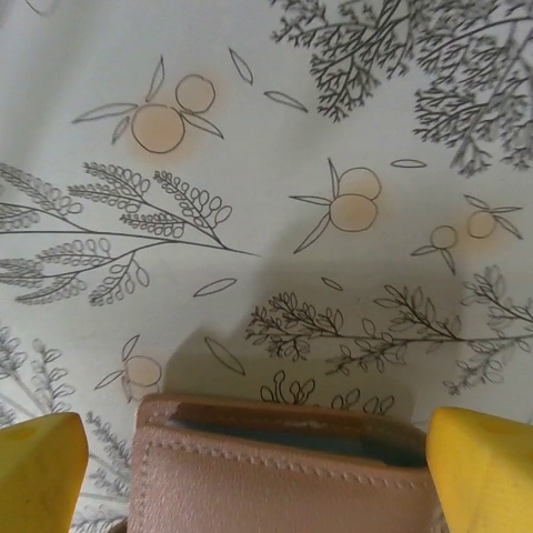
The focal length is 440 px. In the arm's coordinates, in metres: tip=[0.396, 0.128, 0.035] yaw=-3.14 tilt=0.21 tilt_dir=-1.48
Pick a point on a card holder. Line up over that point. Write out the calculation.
Card holder: at (282, 483)
Where the gripper would land: (257, 385)
Gap right in the image ≈ 0.006 m
Gap up in the image ≈ -0.013 m
Image right, in the arm's axes = (cos(yaw), sin(yaw)) = (cos(-3.14), sin(-3.14)) = (-1.000, -0.002)
Image up, in the arm's axes = (-sin(yaw), cos(yaw)) = (0.002, -1.000)
Move = gap right · image right + gap up · image up = 0.006 · (-1.000, -0.002) + (-0.013) · (0.002, -1.000) = (-0.006, 0.013) m
New position = tip + move = (0.396, 0.128) + (-0.006, 0.013) = (0.390, 0.141) m
Distance to move = √((-0.006)² + 0.013²) = 0.014 m
Already lined up (within 0.02 m)? 0.014 < 0.02, so yes
